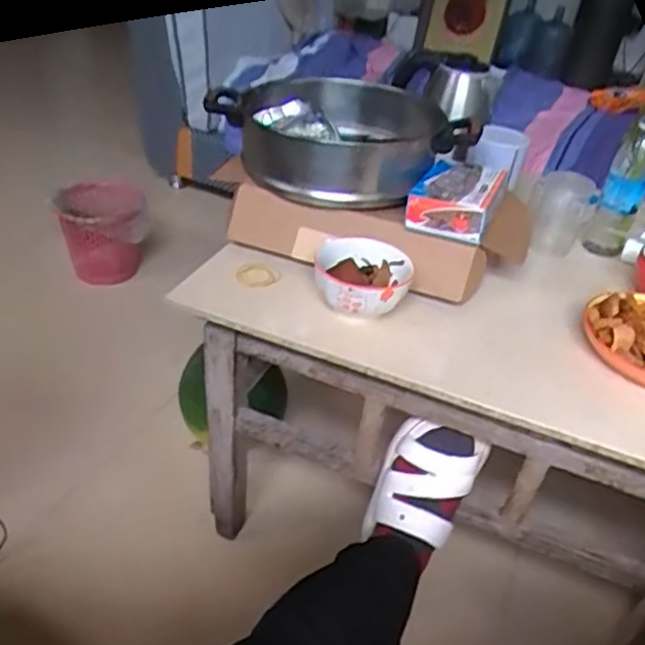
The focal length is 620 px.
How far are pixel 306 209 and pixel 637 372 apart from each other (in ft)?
1.668

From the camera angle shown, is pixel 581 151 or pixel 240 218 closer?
pixel 240 218

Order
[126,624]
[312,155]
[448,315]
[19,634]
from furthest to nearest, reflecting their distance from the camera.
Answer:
1. [126,624]
2. [19,634]
3. [312,155]
4. [448,315]

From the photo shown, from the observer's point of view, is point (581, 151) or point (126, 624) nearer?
point (126, 624)

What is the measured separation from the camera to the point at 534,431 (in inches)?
27.70

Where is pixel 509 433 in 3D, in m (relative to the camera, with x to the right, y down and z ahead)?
(0.228, 0.135, 0.750)

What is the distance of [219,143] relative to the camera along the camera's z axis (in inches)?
98.58

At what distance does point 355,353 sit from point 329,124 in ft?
1.172

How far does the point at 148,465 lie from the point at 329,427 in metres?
0.425

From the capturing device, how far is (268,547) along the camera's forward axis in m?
1.244

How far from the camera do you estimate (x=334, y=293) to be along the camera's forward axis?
2.560 ft

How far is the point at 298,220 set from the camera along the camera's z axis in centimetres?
96.7

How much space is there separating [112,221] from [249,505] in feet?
2.863

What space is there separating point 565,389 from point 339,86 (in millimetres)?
671

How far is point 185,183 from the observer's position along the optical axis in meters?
2.532

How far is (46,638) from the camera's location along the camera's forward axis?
1071 millimetres

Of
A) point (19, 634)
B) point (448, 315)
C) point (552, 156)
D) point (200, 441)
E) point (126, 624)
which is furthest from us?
point (552, 156)

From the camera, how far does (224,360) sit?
0.907m

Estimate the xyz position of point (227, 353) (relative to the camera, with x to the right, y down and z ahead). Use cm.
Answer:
(-13.7, 4.5, 89.4)

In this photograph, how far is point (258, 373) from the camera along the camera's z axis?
1.045 meters

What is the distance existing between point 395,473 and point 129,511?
2.472 ft

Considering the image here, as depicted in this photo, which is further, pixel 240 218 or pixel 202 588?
pixel 202 588

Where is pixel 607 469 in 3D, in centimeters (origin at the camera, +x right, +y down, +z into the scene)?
(33.2, 17.1, 71.8)
